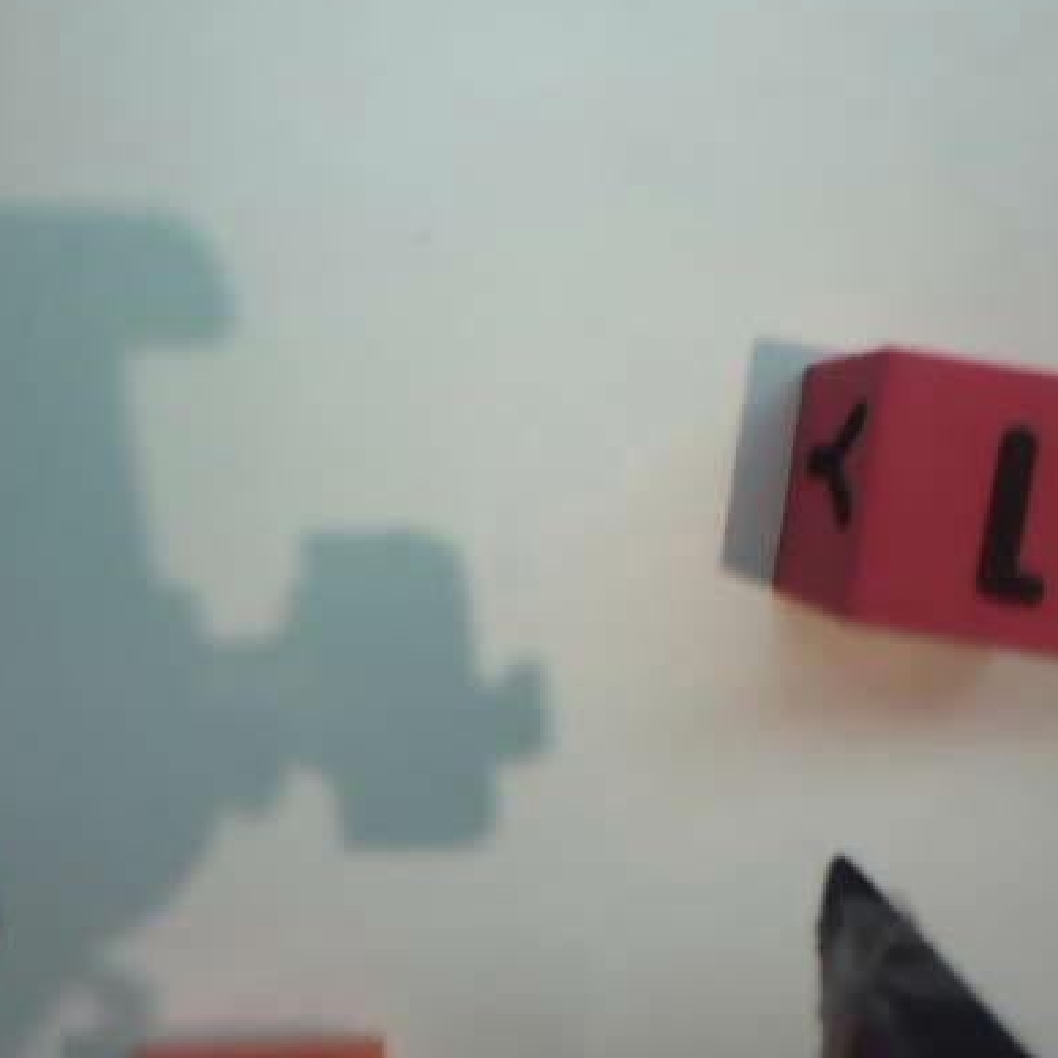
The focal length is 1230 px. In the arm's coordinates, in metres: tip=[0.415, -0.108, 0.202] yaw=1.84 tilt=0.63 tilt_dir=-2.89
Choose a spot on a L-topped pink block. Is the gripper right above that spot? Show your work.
L-topped pink block: pixel (961, 505)
Going straight down, the gripper lands at: (461, 687)
Offset right in the image ~ 0.086 m
Offset up in the image ~ 0.038 m
Image right, in the arm's axes = (cos(yaw), sin(yaw)) = (cos(1.84), sin(1.84)) = (-0.266, 0.964)
Image up, in the arm's axes = (-sin(yaw), cos(yaw)) = (-0.964, -0.266)
Move = offset right * image right + offset up * image up = 0.086 * (-0.266, 0.964) + 0.038 * (-0.964, -0.266) = (-0.060, 0.073) m
New position = tip + move = (0.415, -0.108) + (-0.060, 0.073) = (0.355, -0.035) m
Distance to move = sqrt((-0.060)**2 + 0.073**2) = 0.094 m
Lined up (within 0.02 m)? 0.094 >= 0.02, so no
